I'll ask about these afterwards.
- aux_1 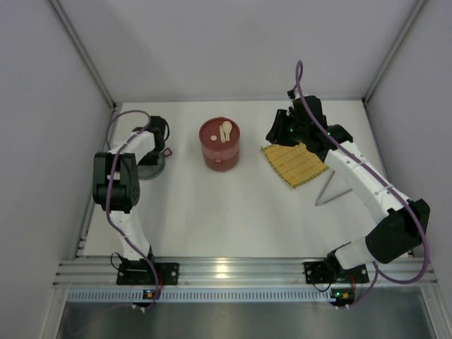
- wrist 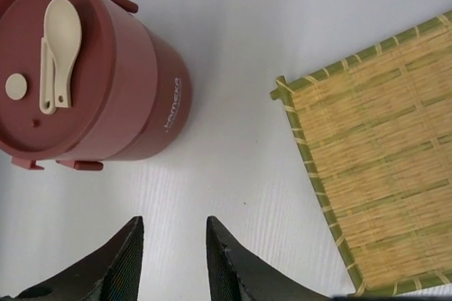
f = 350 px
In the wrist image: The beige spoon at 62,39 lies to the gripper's left.
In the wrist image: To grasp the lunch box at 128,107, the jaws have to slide left.
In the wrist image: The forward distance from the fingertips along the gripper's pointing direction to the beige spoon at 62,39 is 15.7 cm.
